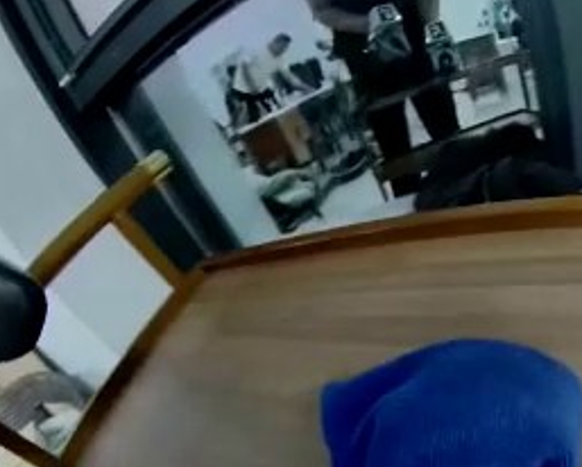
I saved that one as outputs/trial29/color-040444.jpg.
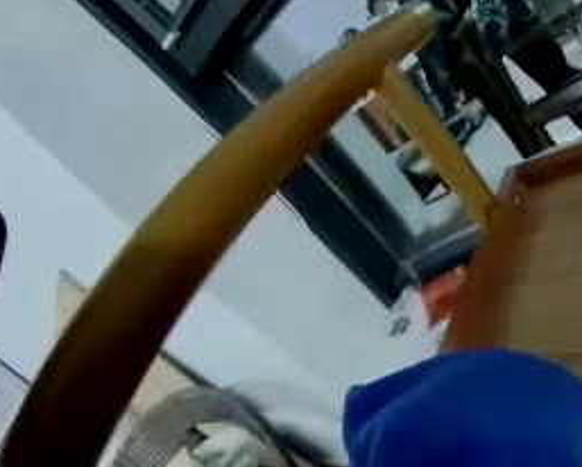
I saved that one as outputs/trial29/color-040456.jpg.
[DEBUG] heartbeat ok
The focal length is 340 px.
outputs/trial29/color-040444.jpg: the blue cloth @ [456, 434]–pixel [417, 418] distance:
12 mm.
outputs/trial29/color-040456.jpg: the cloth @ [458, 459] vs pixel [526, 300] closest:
The cloth @ [458, 459].
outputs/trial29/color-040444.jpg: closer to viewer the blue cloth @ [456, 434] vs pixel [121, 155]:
The blue cloth @ [456, 434].
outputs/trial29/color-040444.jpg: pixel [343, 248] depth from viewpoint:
267 mm.
